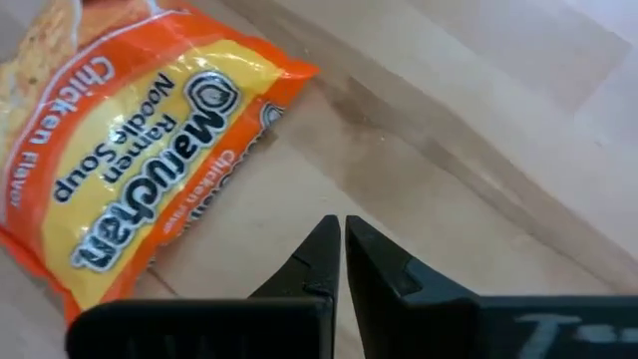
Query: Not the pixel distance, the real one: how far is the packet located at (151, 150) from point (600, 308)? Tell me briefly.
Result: Approximately 13.6 centimetres.
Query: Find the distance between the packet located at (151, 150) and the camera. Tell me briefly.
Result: Roughly 12.8 centimetres.
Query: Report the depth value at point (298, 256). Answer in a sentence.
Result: The camera is 7.6 centimetres from point (298, 256).
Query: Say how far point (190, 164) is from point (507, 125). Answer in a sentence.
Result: I'd say 13.6 centimetres.
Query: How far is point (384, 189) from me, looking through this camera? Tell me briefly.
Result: Estimated at 14.7 centimetres.
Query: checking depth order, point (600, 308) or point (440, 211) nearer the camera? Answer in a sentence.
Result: Point (600, 308) is closest.
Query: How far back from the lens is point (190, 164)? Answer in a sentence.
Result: I'd say 13.1 centimetres.
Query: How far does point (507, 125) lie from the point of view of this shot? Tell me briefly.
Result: Roughly 14.4 centimetres.
